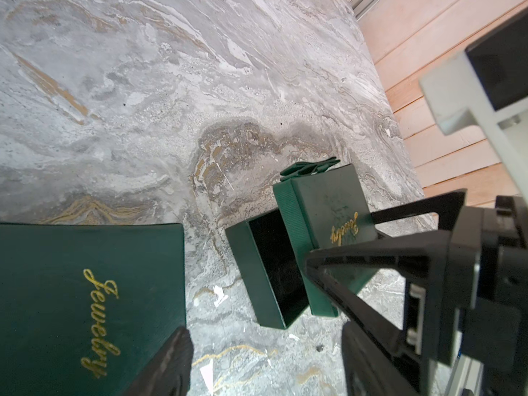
**What do the fingertips have to move, sideways, up/down and forward/back, to reach the small white scrap located at (x=208, y=376) in mm? Format: JSON Positive means right and down and forward.**
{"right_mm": -39, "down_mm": 89, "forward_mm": 34}

**How far forward of the tool tip is the small green box located at (x=259, y=241), along the tool axis in mm? Format: JSON**
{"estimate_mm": 92}

**What's the horizontal offset of the small green box located at (x=259, y=241) from the tool tip in this view in mm? Format: JSON Count right as positive.**
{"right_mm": -6}

